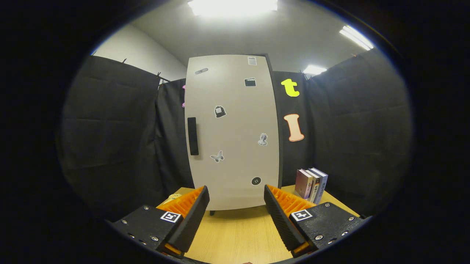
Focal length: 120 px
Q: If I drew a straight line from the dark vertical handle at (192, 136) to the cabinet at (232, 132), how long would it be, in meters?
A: 0.143 meters
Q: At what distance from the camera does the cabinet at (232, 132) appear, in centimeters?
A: 43.8 centimeters
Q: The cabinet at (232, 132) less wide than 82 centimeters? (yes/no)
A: yes
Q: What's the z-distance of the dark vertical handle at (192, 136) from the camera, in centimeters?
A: 40.3 centimeters
